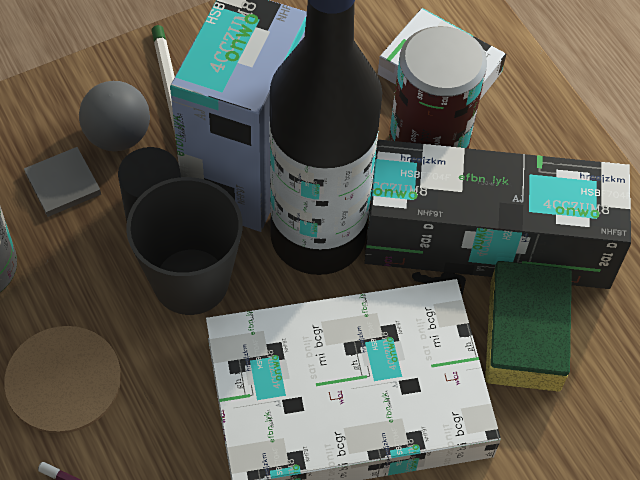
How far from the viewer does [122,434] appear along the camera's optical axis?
3.141ft

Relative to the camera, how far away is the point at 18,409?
96.0cm

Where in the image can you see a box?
[497, 212]

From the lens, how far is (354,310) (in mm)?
975

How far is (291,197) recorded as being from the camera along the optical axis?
94.5 cm

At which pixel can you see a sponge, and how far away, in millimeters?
(529, 326), 973 millimeters

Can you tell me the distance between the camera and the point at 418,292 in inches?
38.75

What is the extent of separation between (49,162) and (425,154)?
0.305 meters

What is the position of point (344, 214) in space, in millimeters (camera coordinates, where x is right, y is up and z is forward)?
(18, 19, 959)

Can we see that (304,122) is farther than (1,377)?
No

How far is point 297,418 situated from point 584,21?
1.492 m

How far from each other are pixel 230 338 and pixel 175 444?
0.086 metres

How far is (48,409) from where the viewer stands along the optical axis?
37.84 inches

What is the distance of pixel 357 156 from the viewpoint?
90.1 cm

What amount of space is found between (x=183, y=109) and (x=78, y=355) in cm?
20.2

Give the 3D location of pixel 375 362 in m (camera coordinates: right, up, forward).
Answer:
(0.040, -0.089, 0.954)

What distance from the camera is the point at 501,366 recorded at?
0.957 metres

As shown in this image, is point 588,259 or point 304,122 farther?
point 588,259

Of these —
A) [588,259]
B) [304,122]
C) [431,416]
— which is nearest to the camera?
[304,122]
